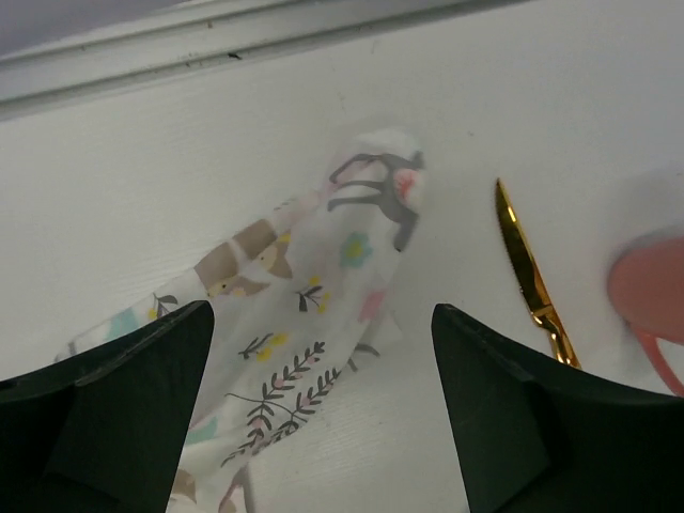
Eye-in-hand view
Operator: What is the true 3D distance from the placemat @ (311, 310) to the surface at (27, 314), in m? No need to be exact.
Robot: 0.20 m.
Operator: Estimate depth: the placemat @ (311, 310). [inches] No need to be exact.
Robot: 12 in.
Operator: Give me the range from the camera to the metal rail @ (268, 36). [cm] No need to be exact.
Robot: 31 cm.
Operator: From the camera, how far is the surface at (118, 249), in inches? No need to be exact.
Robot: 12 in.
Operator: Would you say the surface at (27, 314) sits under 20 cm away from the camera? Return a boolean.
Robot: False
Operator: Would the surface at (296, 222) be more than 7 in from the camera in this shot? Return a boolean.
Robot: True
